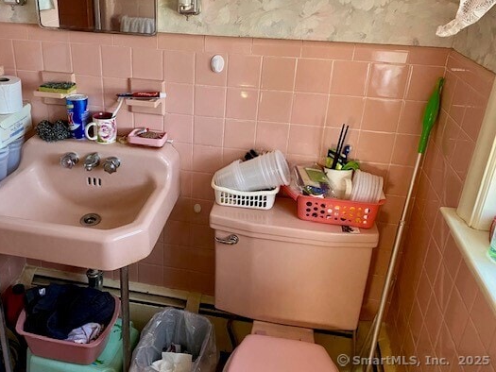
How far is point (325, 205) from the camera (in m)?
1.403
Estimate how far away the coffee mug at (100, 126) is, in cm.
155.2
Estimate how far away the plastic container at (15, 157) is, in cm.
162.4
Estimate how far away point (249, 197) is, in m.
1.479
